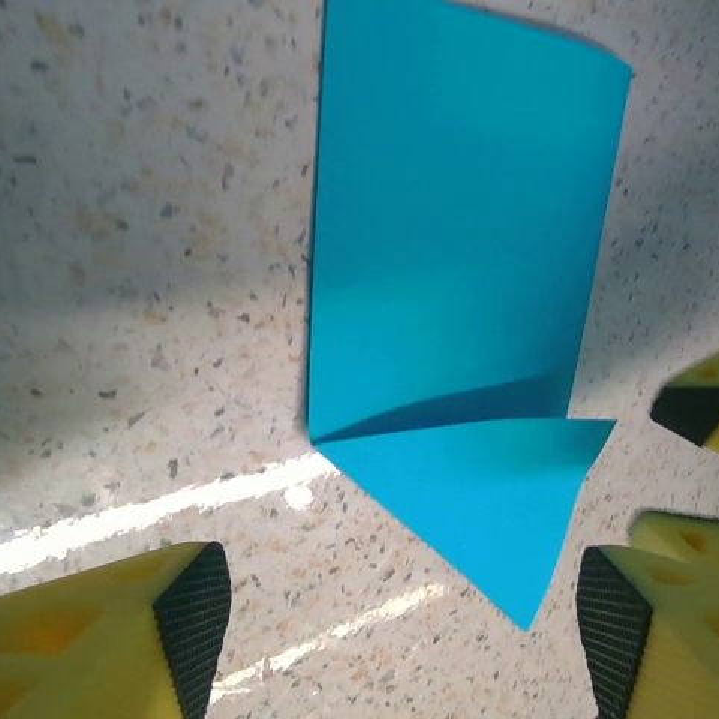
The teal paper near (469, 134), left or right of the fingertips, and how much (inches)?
0.6 inches right
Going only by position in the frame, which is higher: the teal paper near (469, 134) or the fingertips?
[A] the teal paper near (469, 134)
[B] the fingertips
[A]
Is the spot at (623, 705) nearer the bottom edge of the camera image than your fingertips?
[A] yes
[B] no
[A]
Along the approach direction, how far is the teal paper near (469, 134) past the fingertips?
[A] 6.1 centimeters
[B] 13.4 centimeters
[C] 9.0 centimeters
[C]
